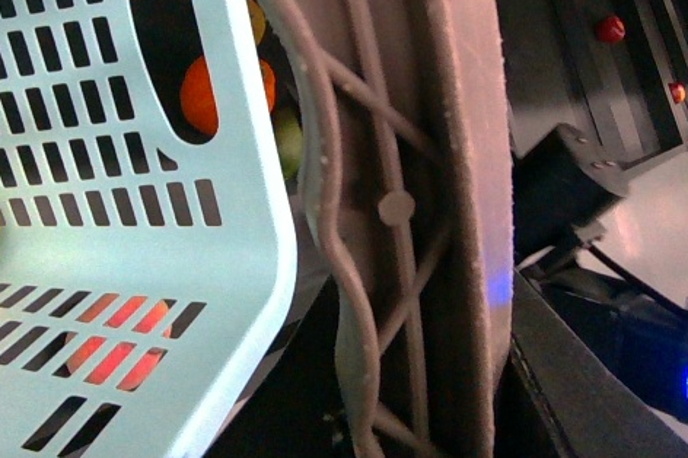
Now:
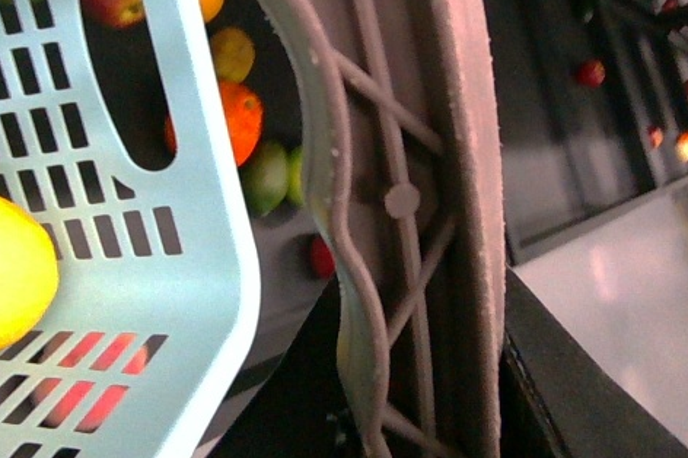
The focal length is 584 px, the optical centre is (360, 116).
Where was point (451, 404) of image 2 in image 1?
on the gripper
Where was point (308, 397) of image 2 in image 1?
on the gripper
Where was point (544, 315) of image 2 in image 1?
on the gripper
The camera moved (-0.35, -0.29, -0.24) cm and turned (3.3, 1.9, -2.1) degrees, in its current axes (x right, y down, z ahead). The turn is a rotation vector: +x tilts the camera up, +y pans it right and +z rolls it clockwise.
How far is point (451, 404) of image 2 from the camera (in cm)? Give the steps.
In image 1: it moves with the camera, so can't triangulate
Estimated depth: about 6.8 cm
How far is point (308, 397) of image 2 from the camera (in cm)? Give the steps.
In image 1: it moves with the camera, so can't triangulate
Estimated depth: about 6.4 cm
